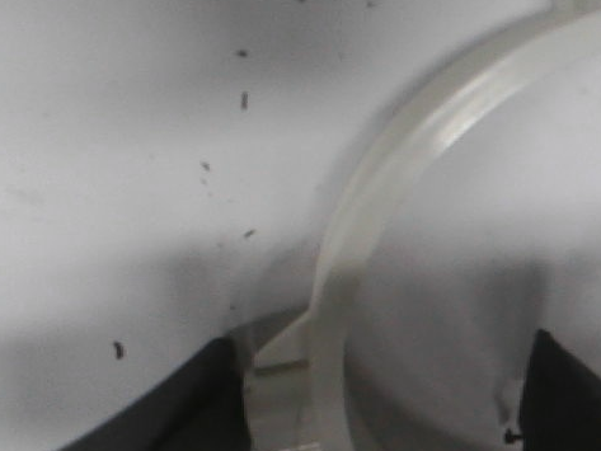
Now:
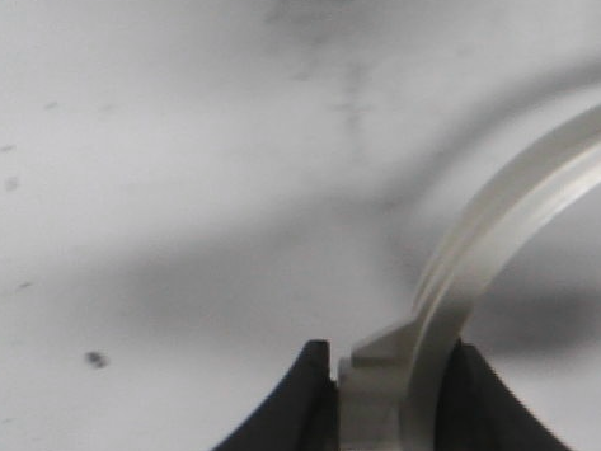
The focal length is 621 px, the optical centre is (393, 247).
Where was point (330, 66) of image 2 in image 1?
out of view
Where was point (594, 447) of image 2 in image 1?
out of view
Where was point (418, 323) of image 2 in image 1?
moved
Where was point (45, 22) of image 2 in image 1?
out of view
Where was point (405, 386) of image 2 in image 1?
moved
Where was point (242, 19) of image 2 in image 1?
out of view
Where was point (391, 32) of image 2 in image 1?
out of view
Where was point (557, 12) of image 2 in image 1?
out of view
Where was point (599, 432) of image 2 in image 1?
out of view
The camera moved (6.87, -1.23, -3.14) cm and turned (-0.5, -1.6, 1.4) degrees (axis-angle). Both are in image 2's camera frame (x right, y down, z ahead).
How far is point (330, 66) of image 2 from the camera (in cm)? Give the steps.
Match in image 1: out of view, so can't triangulate
Depth by eye ~ 13.9 cm
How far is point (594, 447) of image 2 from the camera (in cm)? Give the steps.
Match in image 1: out of view, so can't triangulate
Depth by eye ~ 17.9 cm
